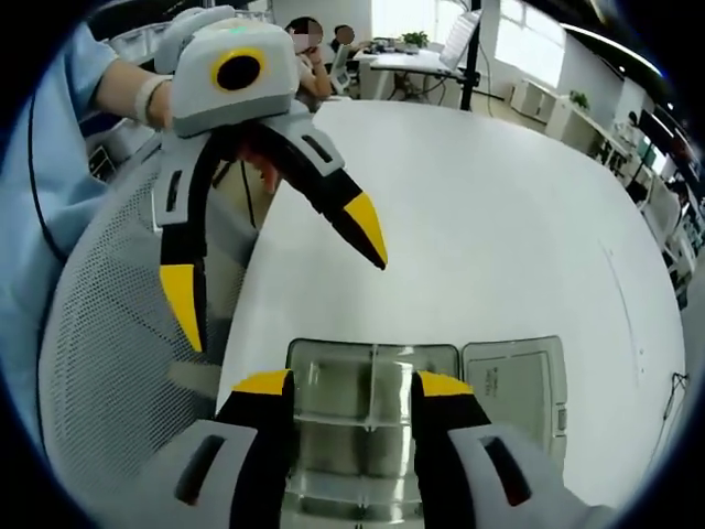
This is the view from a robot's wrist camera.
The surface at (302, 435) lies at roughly 0.148 m from the camera.
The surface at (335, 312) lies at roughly 0.206 m from the camera.
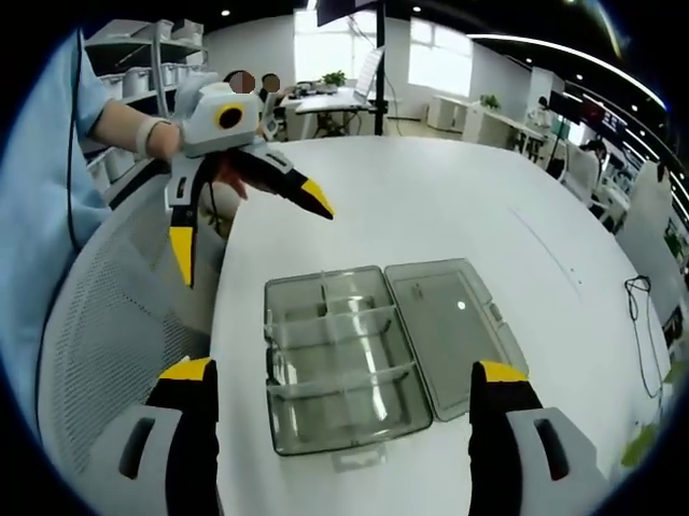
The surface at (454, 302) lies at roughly 0.219 m from the camera.
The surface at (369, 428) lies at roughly 0.158 m from the camera.
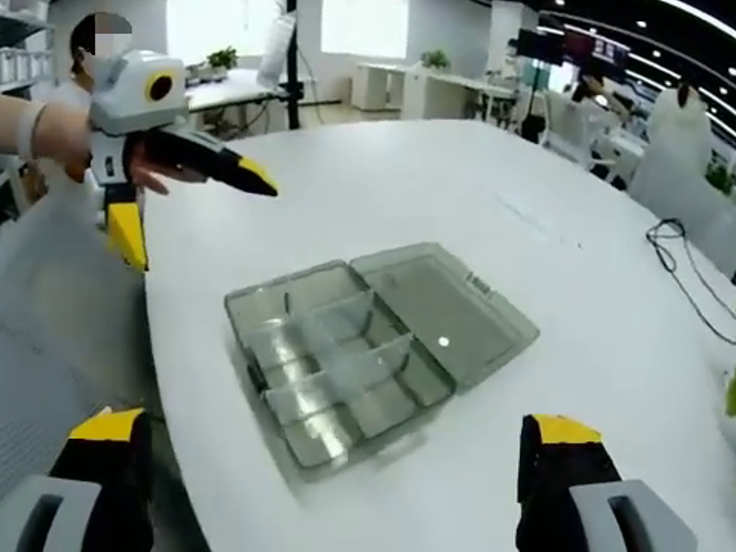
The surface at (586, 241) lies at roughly 0.476 m from the camera.
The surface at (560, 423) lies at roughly 0.091 m from the camera.
